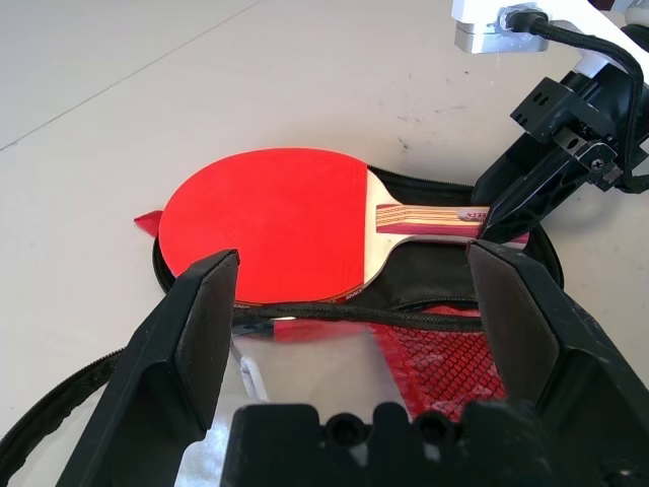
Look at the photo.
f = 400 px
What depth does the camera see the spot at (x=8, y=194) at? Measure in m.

Close to 0.364 m.

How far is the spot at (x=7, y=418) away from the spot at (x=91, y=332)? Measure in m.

Close to 0.062 m.

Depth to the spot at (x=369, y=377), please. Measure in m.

I'd estimate 0.242 m.

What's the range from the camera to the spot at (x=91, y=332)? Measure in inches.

That's 10.6 in.

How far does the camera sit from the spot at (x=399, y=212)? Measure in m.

Around 0.294 m.

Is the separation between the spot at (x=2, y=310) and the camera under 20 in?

yes

